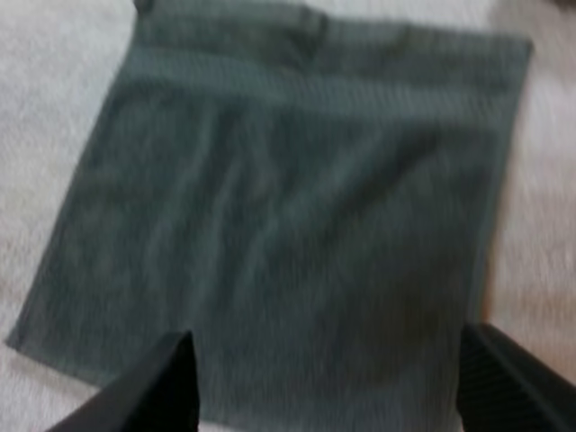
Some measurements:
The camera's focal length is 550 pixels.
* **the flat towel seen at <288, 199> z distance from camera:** 14 inches
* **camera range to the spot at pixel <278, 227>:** 14 inches
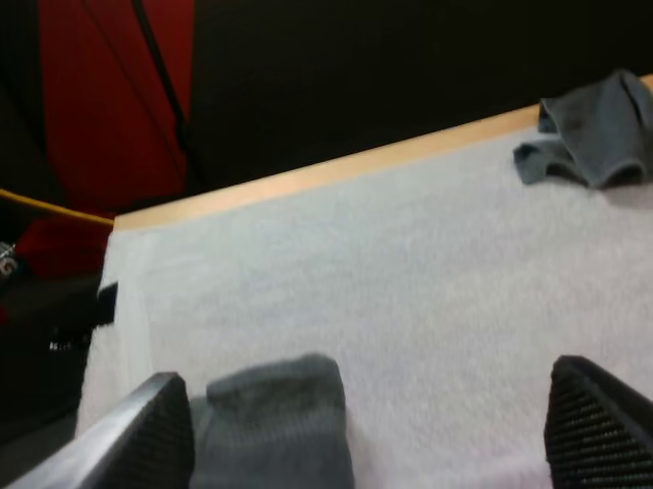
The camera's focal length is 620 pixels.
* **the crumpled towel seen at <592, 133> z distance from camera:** 28 inches
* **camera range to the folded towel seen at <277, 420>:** 19 inches
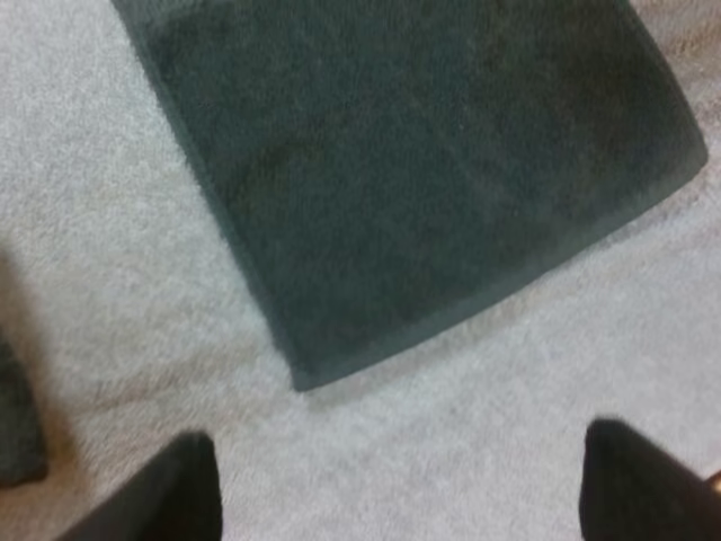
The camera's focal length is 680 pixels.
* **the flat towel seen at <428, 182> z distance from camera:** 15 inches
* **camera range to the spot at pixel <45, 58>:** 14 inches
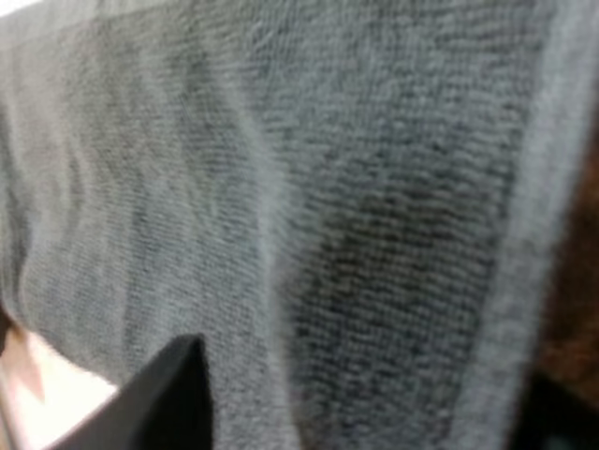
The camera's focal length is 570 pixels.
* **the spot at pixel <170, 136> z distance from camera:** 7 inches
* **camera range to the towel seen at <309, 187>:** 5 inches
